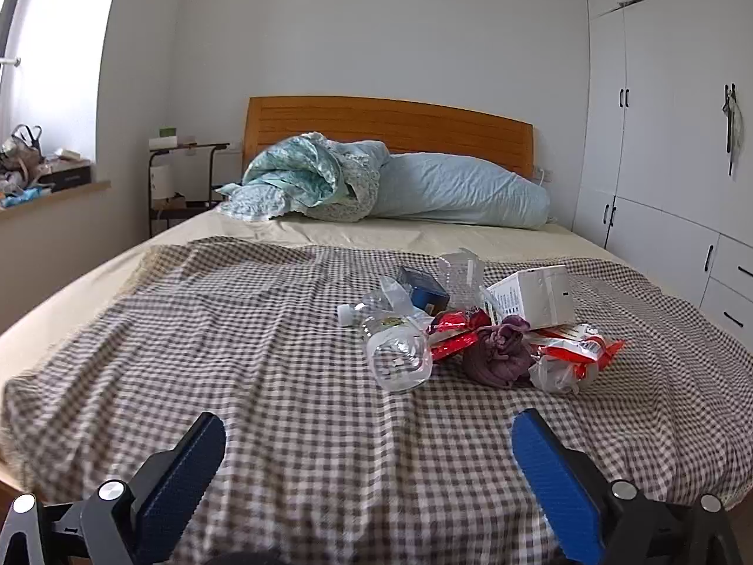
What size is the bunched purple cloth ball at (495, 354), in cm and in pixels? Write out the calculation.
Real span: about 7.5 cm
Edges: (493, 324), (499, 389)
Span in pixels = sqrt((499 - 493)^2 + (389 - 324)^2) = 65 px
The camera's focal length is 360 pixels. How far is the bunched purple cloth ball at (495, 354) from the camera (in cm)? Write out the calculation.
Distance from the camera = focal length * real span / span in pixels = 360 * 7.5 / 65 = 41.5 cm
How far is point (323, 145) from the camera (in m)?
1.23
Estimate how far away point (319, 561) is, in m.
0.23
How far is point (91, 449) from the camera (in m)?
0.24
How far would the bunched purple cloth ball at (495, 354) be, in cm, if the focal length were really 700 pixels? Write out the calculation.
Distance from the camera = focal length * real span / span in pixels = 700 * 7.5 / 65 = 80.8 cm
